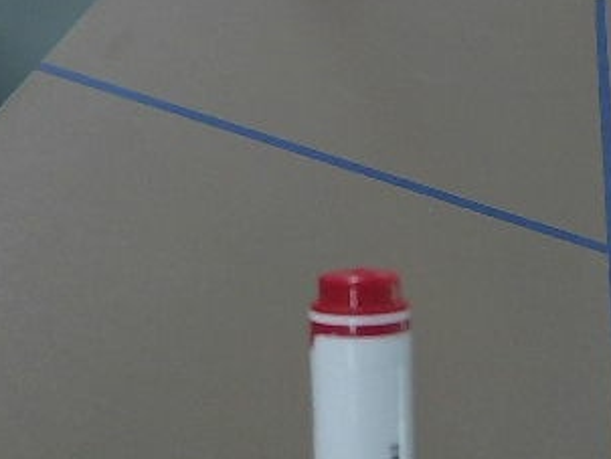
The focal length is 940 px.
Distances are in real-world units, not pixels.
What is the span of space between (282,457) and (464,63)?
1.353 ft

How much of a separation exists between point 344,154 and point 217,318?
0.18 m

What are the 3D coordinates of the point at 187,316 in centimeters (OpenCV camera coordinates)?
(-6.2, 4.5, 49.4)

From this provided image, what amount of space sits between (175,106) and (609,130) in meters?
0.34

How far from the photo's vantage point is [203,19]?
70.8 cm

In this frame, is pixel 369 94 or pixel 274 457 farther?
pixel 369 94

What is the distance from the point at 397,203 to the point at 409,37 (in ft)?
0.69

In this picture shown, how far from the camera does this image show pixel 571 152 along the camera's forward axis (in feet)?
2.27

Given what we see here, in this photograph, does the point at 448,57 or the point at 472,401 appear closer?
the point at 472,401

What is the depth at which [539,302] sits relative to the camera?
1.851 ft

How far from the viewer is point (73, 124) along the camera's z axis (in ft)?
1.92

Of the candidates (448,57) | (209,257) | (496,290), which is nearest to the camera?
(209,257)

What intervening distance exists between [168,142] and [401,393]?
18.50 inches

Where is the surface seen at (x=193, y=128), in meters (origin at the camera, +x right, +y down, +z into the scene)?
(-0.073, -0.066, 0.609)

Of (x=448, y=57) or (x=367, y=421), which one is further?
(x=448, y=57)

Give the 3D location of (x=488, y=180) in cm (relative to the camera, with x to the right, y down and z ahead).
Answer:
(12.5, -3.3, 64.1)

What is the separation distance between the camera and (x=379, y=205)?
0.60 meters

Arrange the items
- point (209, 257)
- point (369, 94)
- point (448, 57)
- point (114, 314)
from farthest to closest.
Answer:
1. point (448, 57)
2. point (369, 94)
3. point (209, 257)
4. point (114, 314)

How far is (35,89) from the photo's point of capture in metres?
0.60

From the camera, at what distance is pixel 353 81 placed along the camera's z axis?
0.69 meters

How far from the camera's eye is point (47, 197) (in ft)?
1.75

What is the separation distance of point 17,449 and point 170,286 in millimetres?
124

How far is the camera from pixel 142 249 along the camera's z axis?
0.52 meters
